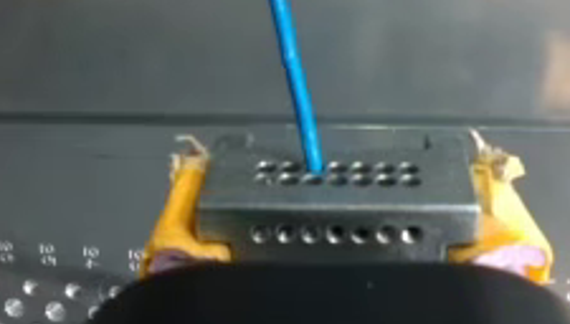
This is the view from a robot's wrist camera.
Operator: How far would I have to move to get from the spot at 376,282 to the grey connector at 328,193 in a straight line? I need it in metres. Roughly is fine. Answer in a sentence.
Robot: A straight line from the spot at 376,282 to the grey connector at 328,193 would be 0.03 m long.
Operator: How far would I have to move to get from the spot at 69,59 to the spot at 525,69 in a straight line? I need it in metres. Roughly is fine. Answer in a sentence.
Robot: A straight line from the spot at 69,59 to the spot at 525,69 would be 0.17 m long.
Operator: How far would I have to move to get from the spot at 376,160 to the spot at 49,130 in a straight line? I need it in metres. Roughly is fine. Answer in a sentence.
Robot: A straight line from the spot at 376,160 to the spot at 49,130 would be 0.21 m long.
